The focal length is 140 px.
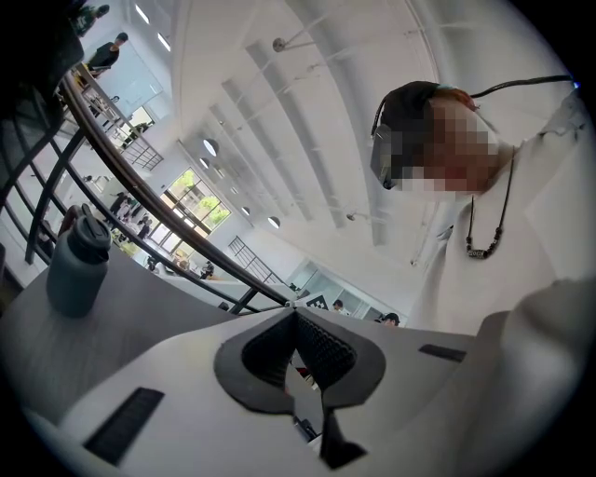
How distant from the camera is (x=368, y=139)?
2132 millimetres

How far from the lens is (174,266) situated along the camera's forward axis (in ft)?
2.001
